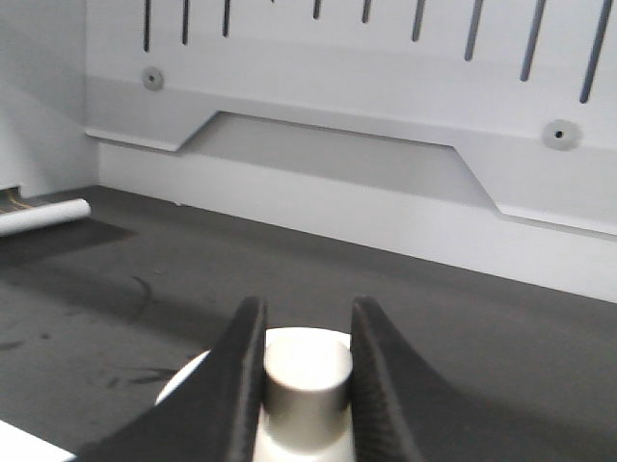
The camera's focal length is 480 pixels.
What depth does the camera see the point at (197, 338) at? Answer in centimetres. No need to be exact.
59 centimetres

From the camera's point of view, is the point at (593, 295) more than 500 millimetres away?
Yes

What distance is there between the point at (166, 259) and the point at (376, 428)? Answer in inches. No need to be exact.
30 inches

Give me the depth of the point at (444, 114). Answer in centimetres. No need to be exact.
89 centimetres

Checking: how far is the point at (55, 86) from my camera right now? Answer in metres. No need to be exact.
1.07 metres

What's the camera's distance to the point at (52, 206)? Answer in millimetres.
880 millimetres

